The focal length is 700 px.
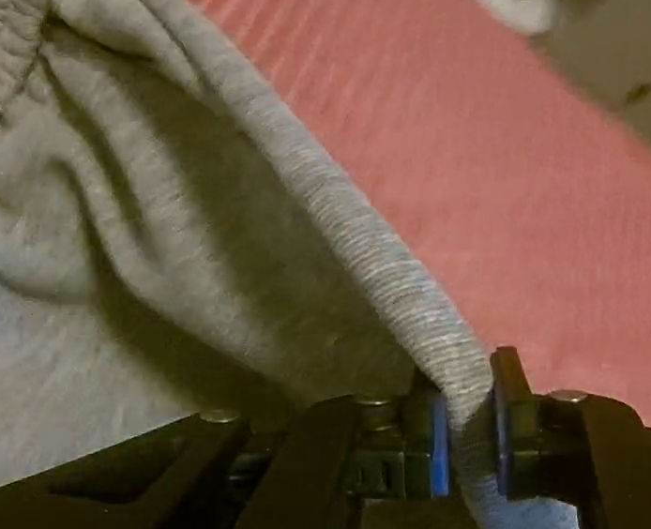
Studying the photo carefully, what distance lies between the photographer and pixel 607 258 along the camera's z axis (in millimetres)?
405

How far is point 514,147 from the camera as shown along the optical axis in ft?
1.302

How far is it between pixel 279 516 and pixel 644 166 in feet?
1.590

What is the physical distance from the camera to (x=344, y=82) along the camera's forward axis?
0.332 meters

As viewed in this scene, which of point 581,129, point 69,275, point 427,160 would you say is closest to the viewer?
point 69,275

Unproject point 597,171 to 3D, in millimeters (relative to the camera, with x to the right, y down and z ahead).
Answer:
(182, -62, 440)

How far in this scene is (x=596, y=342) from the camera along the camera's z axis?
367mm

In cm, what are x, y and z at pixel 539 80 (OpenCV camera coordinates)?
(14.5, -12.6, 44.9)

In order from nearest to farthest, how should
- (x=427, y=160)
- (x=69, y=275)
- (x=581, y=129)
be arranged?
(x=69, y=275) → (x=427, y=160) → (x=581, y=129)

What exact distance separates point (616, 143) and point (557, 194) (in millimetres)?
110

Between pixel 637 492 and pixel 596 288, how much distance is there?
1.121 ft

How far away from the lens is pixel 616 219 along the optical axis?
42.9 centimetres

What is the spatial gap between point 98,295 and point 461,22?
0.311 metres

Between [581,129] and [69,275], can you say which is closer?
[69,275]

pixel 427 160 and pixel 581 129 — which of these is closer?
pixel 427 160

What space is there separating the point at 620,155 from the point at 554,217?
119mm

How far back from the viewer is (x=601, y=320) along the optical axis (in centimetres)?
37.8

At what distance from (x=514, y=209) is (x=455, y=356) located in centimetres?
26.9

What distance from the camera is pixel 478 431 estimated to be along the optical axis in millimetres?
119

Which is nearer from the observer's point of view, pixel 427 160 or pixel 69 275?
pixel 69 275

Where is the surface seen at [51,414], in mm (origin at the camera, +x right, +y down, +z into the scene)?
(-82, 44, 190)

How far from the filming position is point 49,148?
0.654ft

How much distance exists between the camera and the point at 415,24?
386mm
